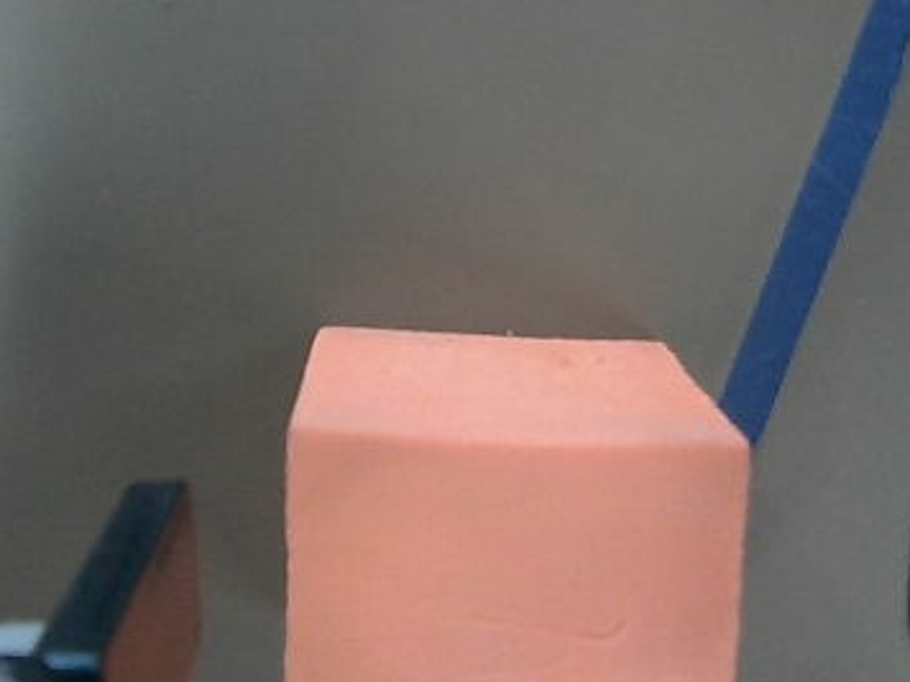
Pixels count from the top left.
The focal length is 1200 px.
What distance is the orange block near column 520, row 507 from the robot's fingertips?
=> 0.4 cm
